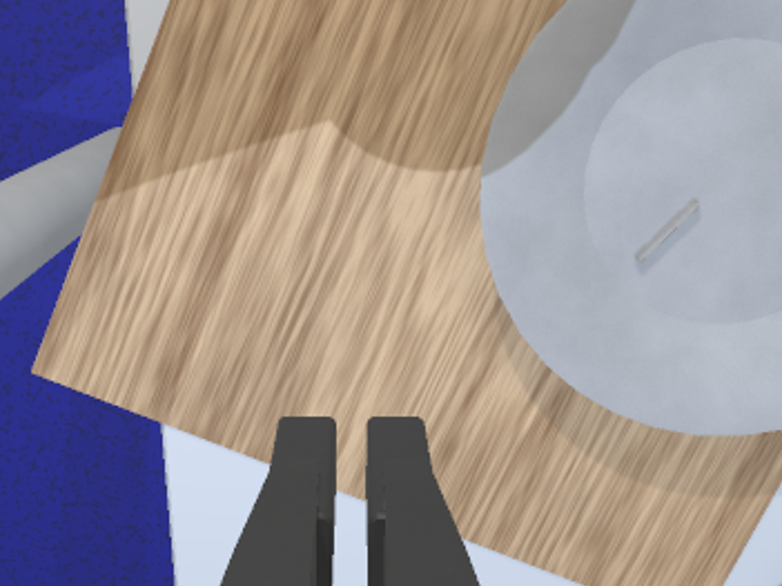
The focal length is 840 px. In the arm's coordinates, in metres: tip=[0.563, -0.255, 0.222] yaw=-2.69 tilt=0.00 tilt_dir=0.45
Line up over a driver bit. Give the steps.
Driver bit: pixel (667, 230)
Where the gripper would land: (355, 180)
Gap right in the picture ≈ 0.139 m
Gap up in the picture ≈ -0.020 m
Picture right, in the arm's axes = (cos(yaw), sin(yaw)) = (cos(-2.69), sin(-2.69)) = (-0.900, -0.436)
Picture up, in the arm's axes = (-sin(yaw), cos(yaw)) = (0.436, -0.900)
Move = gap right × picture right + gap up × picture up = 0.139 × (-0.900, -0.436) + (-0.020) × (0.436, -0.900) = (-0.134, -0.043) m
Target = tip + move = (0.563, -0.255) + (-0.134, -0.043) = (0.429, -0.298) m
Distance to move = √((-0.134)² + (-0.043)²) = 0.141 m
Lined up before the move (within 0.02 m)? 0.141 ≥ 0.02, so no
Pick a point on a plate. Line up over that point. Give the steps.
Plate: pixel (778, 159)
Where the gripper would land: (355, 180)
Gap right in the picture ≈ 0.187 m
Gap up in the picture ≈ 0.013 m
Picture right, in the arm's axes = (cos(yaw), sin(yaw)) = (cos(-2.69), sin(-2.69)) = (-0.900, -0.436)
Picture up, in the arm's axes = (-sin(yaw), cos(yaw)) = (0.436, -0.900)
Move = gap right × picture right + gap up × picture up = 0.187 × (-0.900, -0.436) + 0.013 × (0.436, -0.900) = (-0.163, -0.093) m
Target = tip + move = (0.563, -0.255) + (-0.163, -0.093) = (0.400, -0.348) m
Distance to move = √((-0.163)² + (-0.093)²) = 0.188 m
Lined up before the move (within 0.02 m)? 0.188 ≥ 0.02, so no
